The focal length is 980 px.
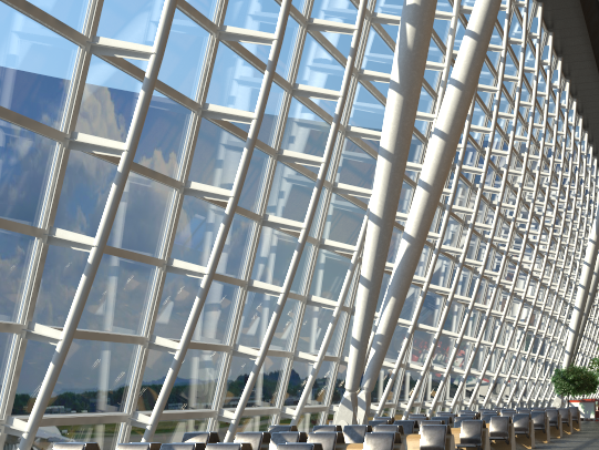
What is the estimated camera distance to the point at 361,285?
689 inches

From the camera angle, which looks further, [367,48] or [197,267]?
[367,48]

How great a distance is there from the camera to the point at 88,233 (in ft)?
40.6

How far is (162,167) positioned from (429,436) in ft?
19.5

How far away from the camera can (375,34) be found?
20.0 m

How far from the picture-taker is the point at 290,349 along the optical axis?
743 inches

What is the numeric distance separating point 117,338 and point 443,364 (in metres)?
18.8

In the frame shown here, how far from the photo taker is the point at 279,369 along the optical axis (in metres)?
18.6

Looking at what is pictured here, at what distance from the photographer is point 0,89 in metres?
10.6

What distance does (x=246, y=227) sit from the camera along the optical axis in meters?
16.3

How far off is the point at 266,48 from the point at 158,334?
4.84 metres

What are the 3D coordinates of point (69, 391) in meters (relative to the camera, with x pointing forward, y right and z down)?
(12.55, -2.92, 2.13)

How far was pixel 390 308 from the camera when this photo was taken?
18942 millimetres

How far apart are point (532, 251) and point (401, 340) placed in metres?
17.1

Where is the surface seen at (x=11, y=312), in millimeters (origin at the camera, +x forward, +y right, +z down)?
(11315, -3239, 999)

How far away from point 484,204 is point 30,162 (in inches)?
867

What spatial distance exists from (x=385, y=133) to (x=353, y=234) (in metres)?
4.19

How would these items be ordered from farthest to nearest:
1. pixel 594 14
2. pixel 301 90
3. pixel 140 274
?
1. pixel 594 14
2. pixel 301 90
3. pixel 140 274

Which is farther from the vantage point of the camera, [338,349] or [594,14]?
[594,14]

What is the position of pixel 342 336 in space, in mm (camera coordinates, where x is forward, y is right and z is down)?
(21402, 947, 2447)

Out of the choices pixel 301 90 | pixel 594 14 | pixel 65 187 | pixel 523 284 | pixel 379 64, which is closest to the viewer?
pixel 65 187

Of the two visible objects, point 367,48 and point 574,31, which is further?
point 574,31

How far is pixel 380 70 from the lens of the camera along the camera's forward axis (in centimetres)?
2058
